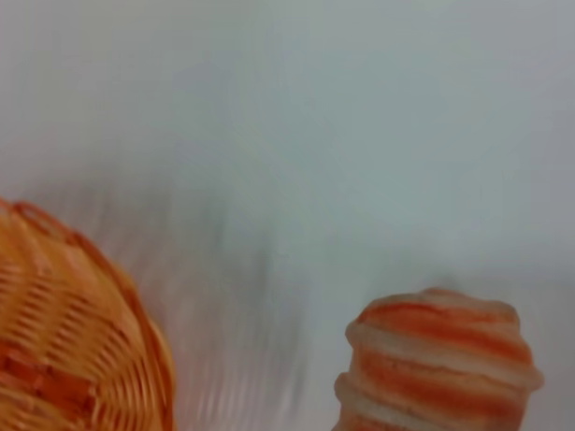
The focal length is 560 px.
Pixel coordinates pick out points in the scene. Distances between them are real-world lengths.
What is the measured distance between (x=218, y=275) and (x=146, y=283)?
1.37 inches

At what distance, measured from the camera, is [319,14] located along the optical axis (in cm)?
26.2

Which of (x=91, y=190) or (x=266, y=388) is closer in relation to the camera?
(x=266, y=388)

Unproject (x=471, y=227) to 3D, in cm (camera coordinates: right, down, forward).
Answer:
(7.3, 0.5, 22.4)

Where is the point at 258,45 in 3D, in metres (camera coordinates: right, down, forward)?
(-0.014, -0.080, 0.268)

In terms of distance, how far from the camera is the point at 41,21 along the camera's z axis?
305 mm

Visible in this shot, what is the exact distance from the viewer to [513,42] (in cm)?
23.4

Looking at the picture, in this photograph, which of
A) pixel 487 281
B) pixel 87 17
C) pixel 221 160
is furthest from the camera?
pixel 87 17

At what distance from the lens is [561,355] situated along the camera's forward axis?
20.6cm

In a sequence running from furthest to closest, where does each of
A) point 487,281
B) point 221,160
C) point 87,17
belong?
point 87,17 > point 221,160 > point 487,281

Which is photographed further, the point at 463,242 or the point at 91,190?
the point at 91,190

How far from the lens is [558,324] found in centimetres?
20.8

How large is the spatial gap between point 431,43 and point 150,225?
14.9 centimetres

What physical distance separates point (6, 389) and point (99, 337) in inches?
1.87

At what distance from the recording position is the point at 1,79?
1.000 ft

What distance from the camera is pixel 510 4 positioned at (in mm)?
238

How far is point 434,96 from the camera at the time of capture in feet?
0.782

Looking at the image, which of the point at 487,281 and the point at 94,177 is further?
the point at 94,177

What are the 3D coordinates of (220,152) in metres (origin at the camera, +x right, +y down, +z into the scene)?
(-0.031, -0.029, 0.261)

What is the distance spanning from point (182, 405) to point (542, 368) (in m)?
0.143

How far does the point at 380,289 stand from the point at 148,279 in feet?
0.345

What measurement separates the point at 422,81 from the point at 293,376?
135 mm

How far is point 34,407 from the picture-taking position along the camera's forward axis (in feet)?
0.805
